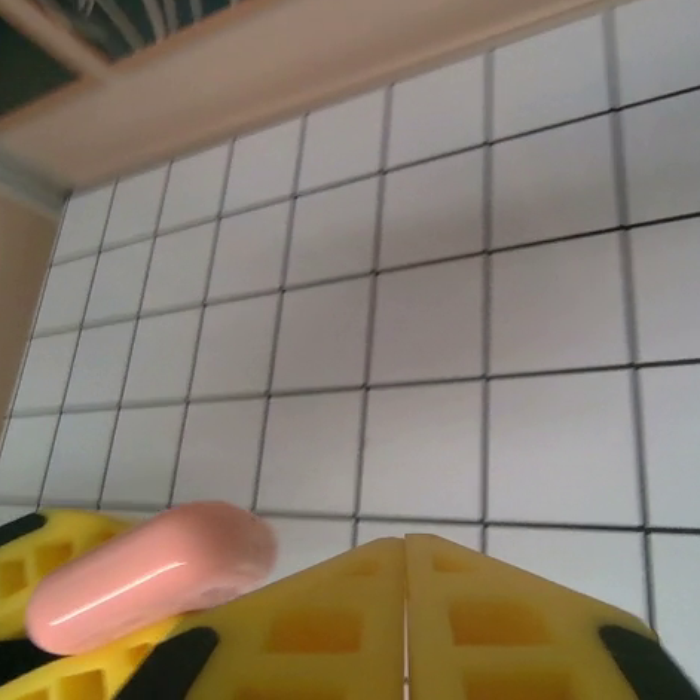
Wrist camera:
viewer distance to the pale pink case at (x=201, y=555): 14 cm
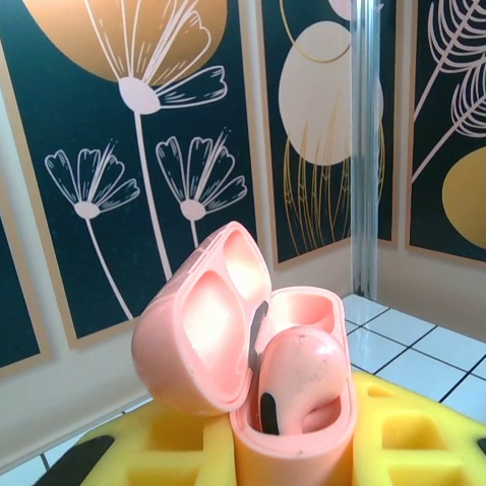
viewer distance to the pink earbud at (x=304, y=366): 7 cm
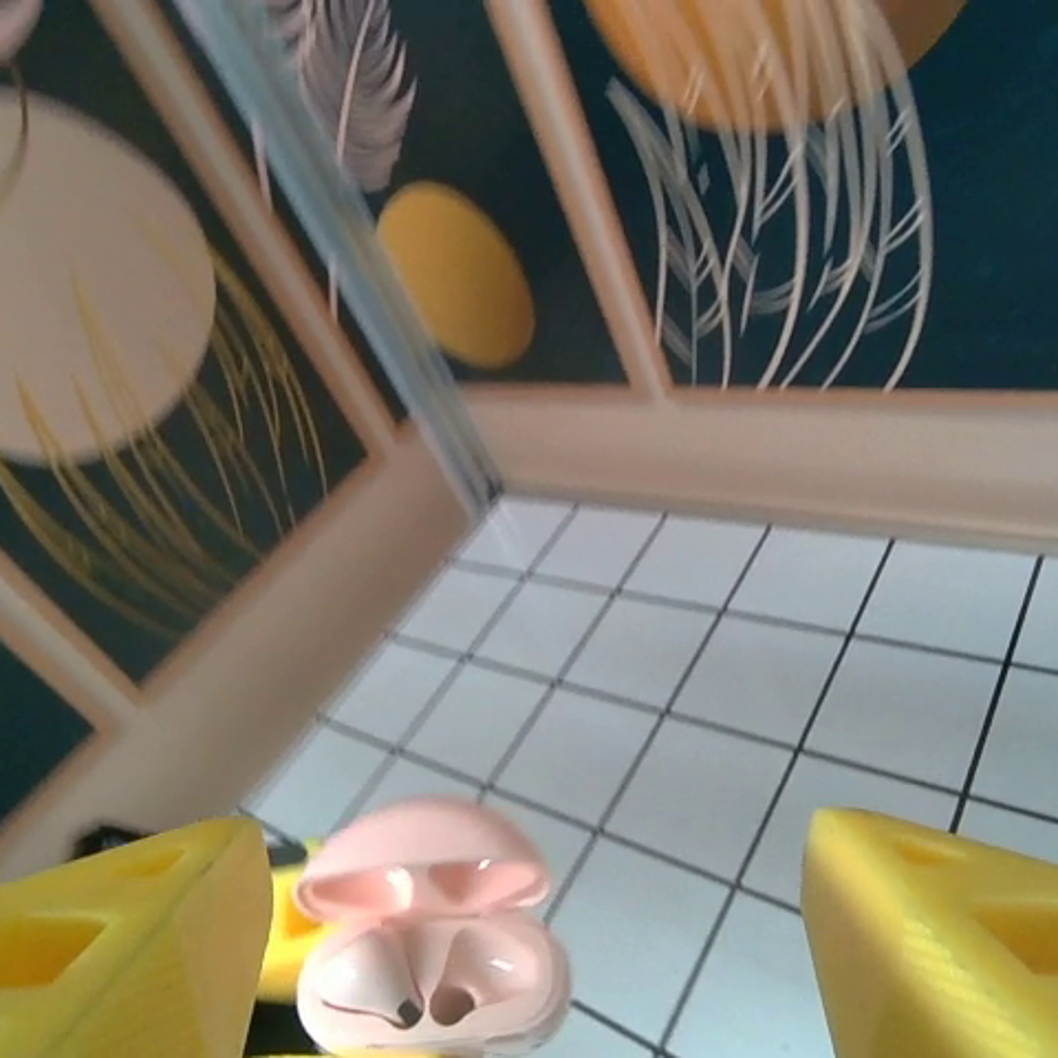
viewer distance to the pale pink charging case at (x=435, y=876): 16 cm
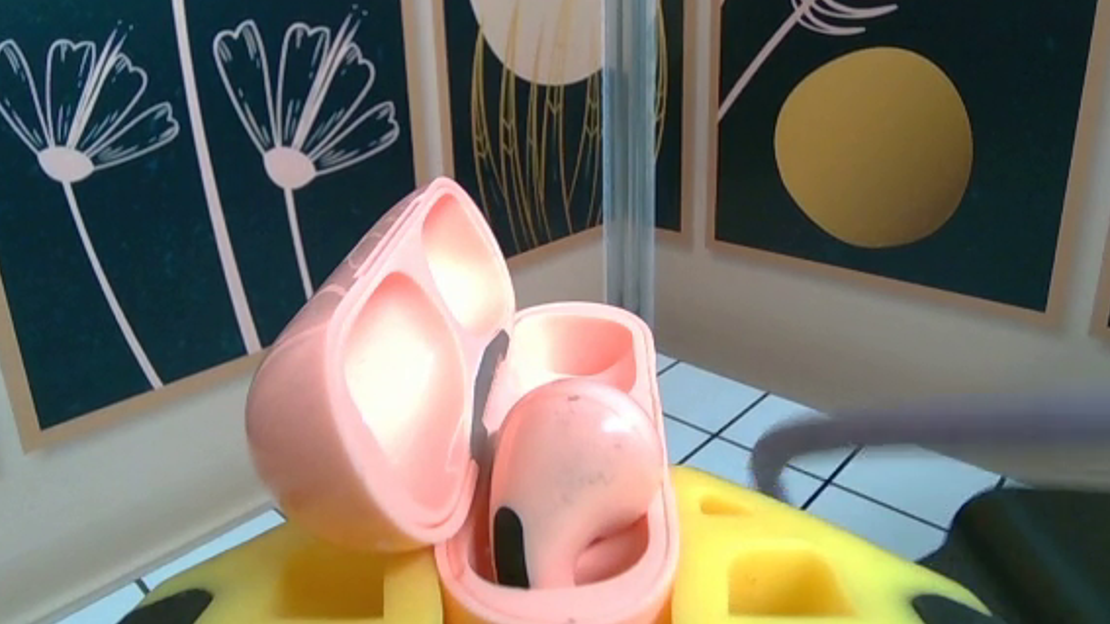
viewer distance to the coral-pink charging case at (x=361, y=396): 6 cm
